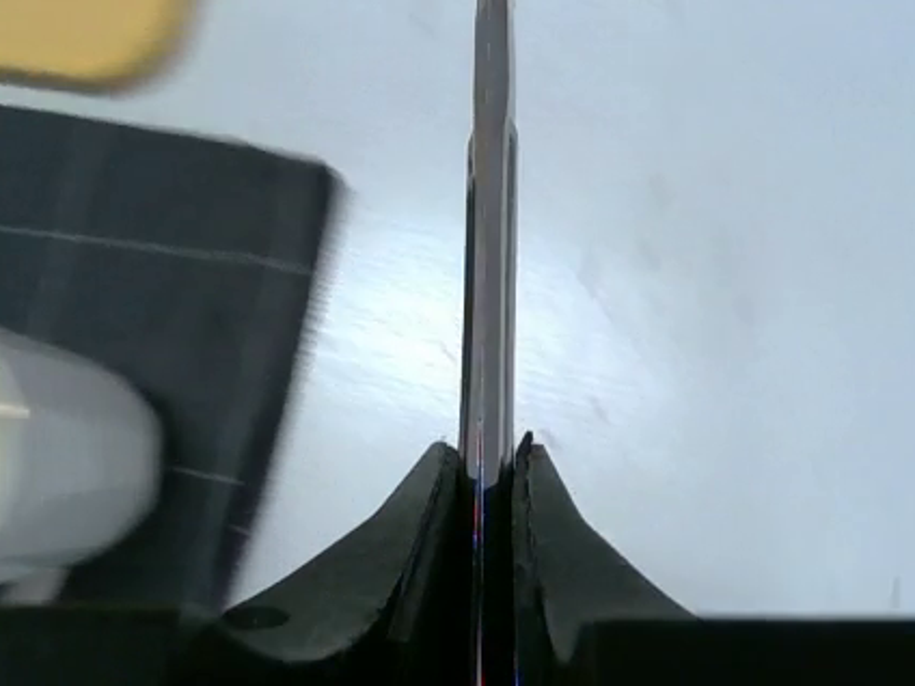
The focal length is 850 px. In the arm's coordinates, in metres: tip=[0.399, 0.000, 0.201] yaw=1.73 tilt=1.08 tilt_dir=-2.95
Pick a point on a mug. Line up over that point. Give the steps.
Mug: at (18, 503)
Going straight down, the gripper lands at: (532, 503)
Gap right in the picture ≈ -0.135 m
Gap up in the picture ≈ -0.006 m
Picture right, in the arm's axes = (cos(yaw), sin(yaw)) = (cos(1.73), sin(1.73)) = (-0.159, 0.987)
Picture up, in the arm's axes = (-sin(yaw), cos(yaw)) = (-0.987, -0.159)
Move = gap right × picture right + gap up × picture up = -0.135 × (-0.159, 0.987) + (-0.006) × (-0.987, -0.159) = (0.027, -0.132) m
Goal = tip + move = (0.399, 0.000) + (0.027, -0.132) = (0.426, -0.132) m
Distance to move = √(0.027² + (-0.132)²) = 0.135 m
Lined up before the move (within 0.02 m)? 0.135 ≥ 0.02, so no
